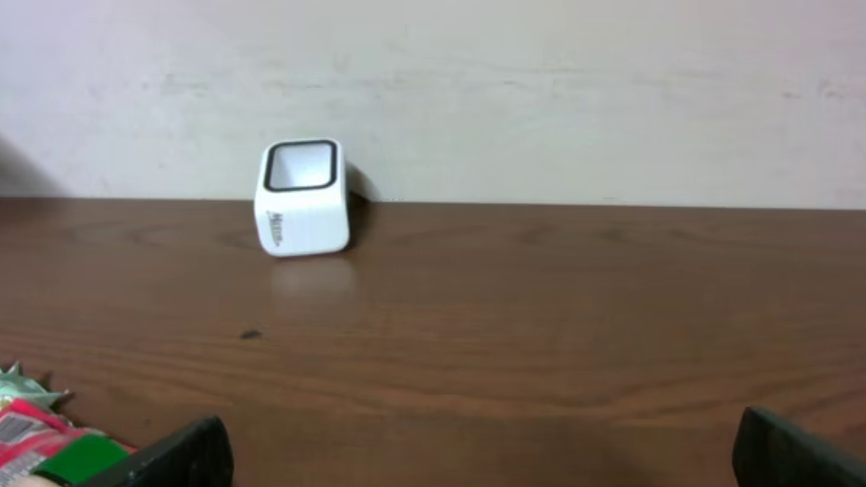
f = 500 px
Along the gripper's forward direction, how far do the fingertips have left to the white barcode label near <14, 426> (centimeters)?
Looking down the gripper's axis, the fingertips are behind the white barcode label near <14, 426> by 15.0 centimeters.

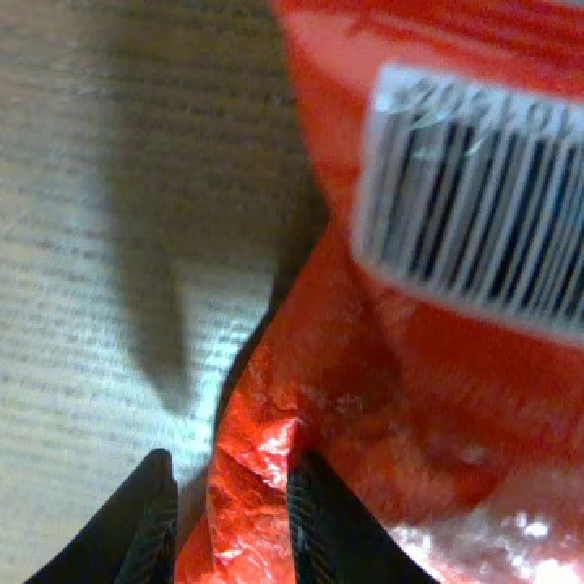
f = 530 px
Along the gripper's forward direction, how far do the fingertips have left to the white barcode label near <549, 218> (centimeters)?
Looking down the gripper's axis, the fingertips are behind the white barcode label near <549, 218> by 0.6 centimeters.

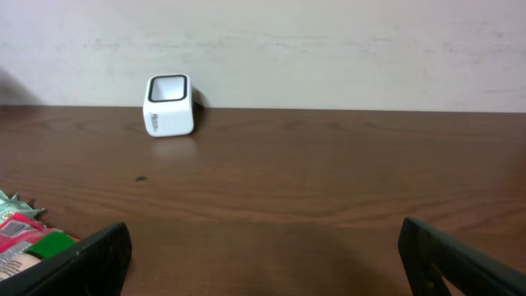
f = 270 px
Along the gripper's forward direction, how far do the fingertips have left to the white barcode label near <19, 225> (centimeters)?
Looking down the gripper's axis, the fingertips are behind the white barcode label near <19, 225> by 15.3 centimeters.

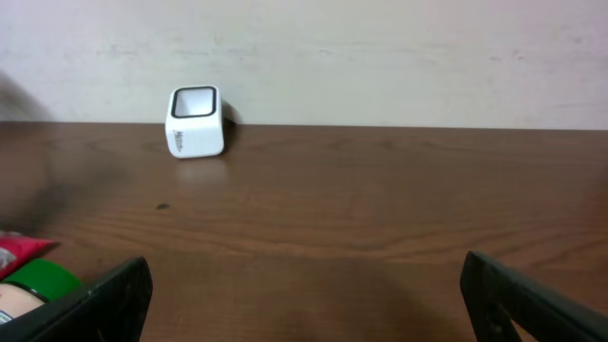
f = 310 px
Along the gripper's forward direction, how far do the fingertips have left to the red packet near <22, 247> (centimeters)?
Looking down the gripper's axis, the fingertips are behind the red packet near <22, 247> by 17.7 centimeters.

